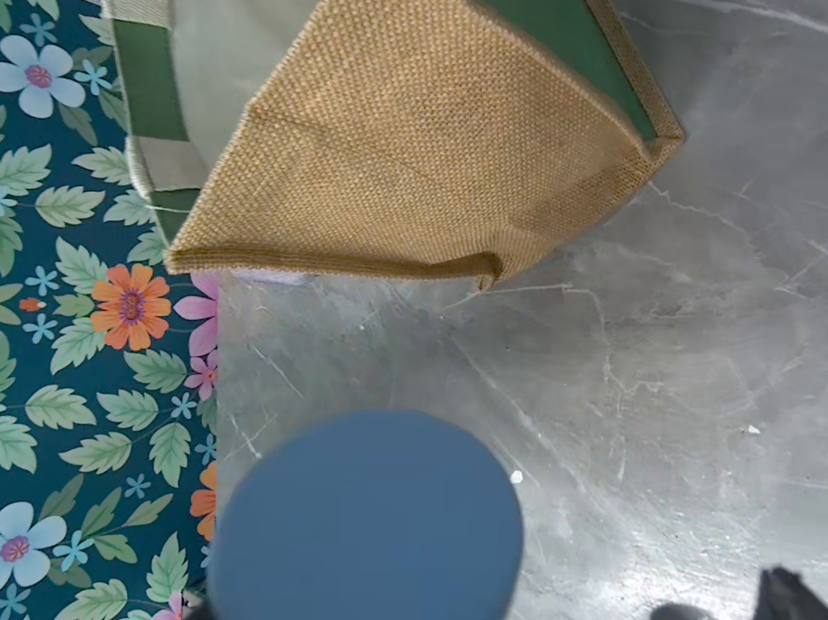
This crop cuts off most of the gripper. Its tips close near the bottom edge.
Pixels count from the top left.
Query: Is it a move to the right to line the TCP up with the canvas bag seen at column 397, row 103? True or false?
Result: false
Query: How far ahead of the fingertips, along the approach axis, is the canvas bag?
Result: 18.6 cm
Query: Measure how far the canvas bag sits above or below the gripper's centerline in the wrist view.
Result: up: 4.7 cm
